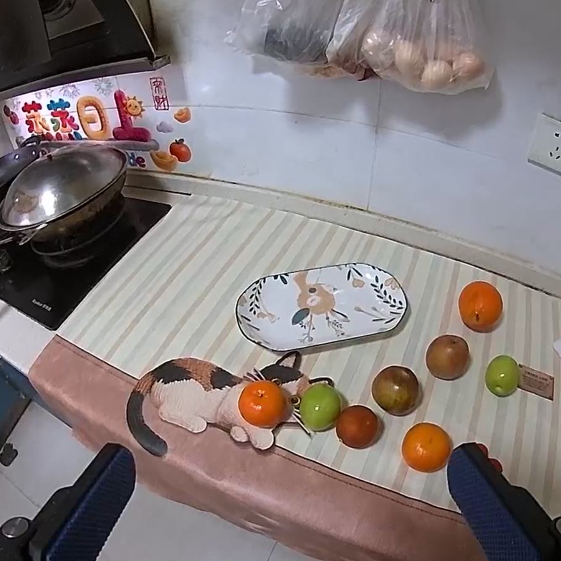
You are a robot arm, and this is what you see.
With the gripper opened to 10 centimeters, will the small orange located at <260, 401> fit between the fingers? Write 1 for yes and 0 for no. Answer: 1
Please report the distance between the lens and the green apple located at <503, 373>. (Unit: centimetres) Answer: 50.0
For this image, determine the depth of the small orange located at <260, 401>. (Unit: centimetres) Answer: 48.7
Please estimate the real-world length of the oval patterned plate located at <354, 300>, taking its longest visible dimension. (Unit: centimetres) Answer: 28.1
